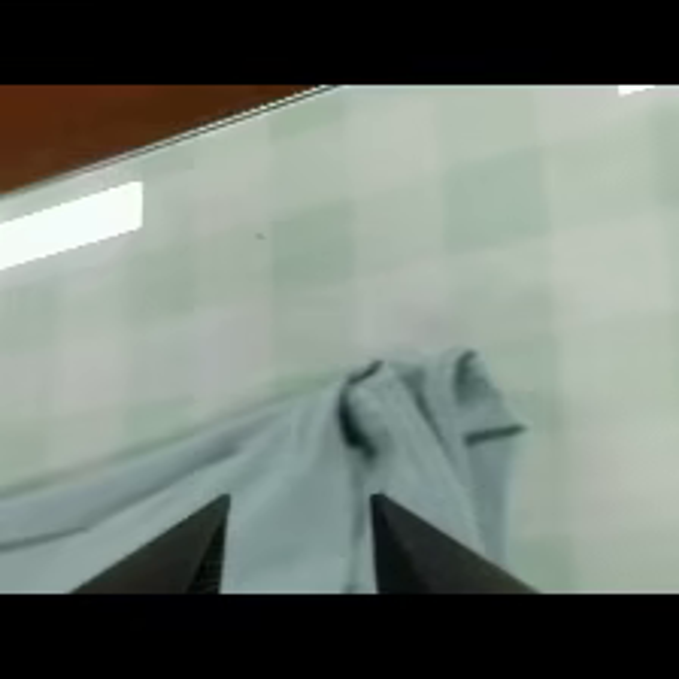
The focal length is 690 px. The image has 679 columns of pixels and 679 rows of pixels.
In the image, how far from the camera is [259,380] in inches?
12.14

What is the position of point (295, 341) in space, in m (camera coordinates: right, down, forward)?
(0.000, -0.016, 0.305)

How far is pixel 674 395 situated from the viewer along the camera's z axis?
242mm

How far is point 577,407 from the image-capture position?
0.252m

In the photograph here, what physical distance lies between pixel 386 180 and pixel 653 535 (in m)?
0.175

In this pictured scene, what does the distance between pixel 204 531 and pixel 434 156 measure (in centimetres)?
20.4

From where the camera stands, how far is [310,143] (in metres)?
0.324

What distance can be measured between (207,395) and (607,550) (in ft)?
0.572

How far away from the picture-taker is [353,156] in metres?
0.314

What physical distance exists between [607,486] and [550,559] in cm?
3.2

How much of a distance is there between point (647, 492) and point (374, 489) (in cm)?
9.6

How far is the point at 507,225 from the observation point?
0.277 meters

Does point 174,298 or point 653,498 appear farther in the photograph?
point 174,298

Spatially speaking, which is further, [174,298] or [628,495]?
[174,298]

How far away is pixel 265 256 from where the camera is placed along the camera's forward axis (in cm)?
32.1

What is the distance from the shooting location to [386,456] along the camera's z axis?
10.91 inches

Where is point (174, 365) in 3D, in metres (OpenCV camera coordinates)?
(-0.057, -0.006, 0.329)

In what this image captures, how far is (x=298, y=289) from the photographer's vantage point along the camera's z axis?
310 mm

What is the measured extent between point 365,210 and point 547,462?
13.1 cm

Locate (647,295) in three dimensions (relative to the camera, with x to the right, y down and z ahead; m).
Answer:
(0.127, -0.030, 0.251)

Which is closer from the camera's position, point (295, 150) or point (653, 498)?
point (653, 498)
